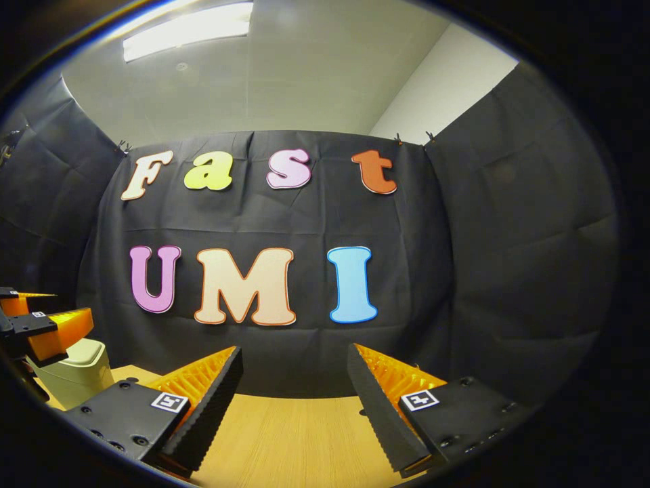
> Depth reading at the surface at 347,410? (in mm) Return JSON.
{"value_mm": 552}
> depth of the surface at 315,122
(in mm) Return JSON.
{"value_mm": 2092}
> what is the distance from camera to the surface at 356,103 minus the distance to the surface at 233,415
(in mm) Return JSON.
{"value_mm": 1334}
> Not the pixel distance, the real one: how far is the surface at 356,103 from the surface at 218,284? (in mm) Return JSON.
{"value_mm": 2187}
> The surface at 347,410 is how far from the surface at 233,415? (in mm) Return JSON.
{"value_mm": 385}
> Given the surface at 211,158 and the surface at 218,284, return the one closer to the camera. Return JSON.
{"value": "surface at 218,284"}
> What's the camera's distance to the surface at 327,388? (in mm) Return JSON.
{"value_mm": 639}
